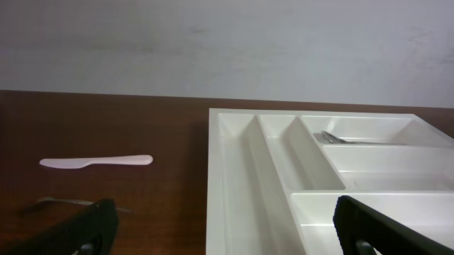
Measured from the fingertips in the gripper frame, the cutlery tray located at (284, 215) lies 6.6 cm to the right, 13.4 cm down and 12.2 cm forward.
